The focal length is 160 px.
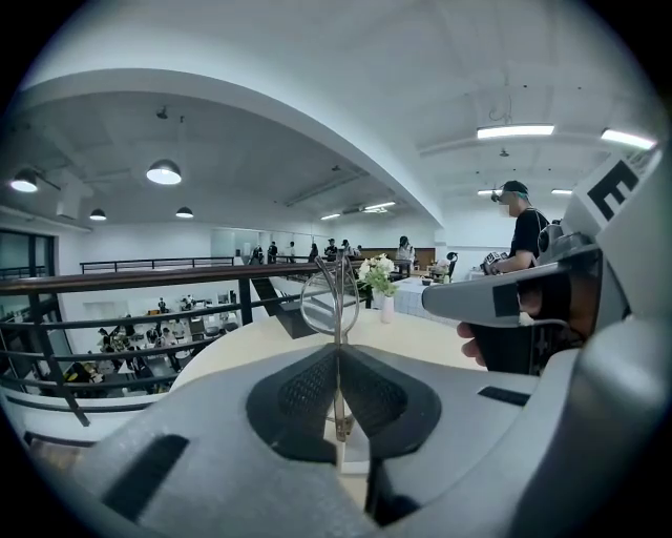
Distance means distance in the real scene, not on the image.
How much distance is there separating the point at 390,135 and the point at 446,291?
9.031 ft

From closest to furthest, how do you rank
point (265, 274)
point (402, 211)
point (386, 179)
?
point (265, 274) → point (386, 179) → point (402, 211)

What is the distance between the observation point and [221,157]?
2.67 meters

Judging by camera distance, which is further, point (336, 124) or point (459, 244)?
point (459, 244)

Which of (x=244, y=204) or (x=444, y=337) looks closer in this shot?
(x=444, y=337)

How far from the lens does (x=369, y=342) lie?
0.53 metres

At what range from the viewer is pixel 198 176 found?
10.284 ft

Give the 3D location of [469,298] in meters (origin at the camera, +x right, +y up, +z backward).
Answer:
(0.087, -0.021, -0.084)

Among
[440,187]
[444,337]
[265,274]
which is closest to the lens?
[444,337]

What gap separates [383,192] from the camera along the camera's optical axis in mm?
4807

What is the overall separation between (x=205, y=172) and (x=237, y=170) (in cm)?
93.3

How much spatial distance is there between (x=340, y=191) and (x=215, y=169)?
366.5cm

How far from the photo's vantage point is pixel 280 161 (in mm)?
3213

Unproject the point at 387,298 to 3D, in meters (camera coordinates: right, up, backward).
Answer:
(0.231, -0.141, -0.681)

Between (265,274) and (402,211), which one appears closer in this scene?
(265,274)

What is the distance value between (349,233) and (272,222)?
2.78m

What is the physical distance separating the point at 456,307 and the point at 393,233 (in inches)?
219.93

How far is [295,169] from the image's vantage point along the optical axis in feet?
11.89

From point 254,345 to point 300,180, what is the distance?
4713 millimetres

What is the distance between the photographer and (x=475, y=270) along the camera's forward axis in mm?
3717

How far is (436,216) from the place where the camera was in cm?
364.4

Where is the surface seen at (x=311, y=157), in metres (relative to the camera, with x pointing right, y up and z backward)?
(-0.561, 2.490, -3.135)

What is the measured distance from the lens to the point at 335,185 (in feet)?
14.11
